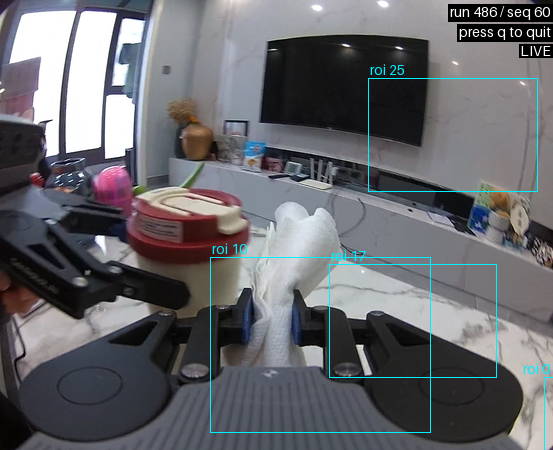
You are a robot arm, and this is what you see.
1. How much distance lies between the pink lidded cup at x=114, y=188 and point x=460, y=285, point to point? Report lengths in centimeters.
155.7 centimeters
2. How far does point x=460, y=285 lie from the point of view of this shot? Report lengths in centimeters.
112.5 centimeters
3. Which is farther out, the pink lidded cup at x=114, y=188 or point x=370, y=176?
Point x=370, y=176
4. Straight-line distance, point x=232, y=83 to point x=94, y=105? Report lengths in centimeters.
212.7 centimeters
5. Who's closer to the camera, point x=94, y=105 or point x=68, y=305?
Point x=68, y=305
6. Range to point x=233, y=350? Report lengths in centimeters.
10.6 centimeters
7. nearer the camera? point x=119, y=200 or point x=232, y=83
Point x=119, y=200
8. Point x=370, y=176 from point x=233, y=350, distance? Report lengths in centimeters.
165.5 centimeters
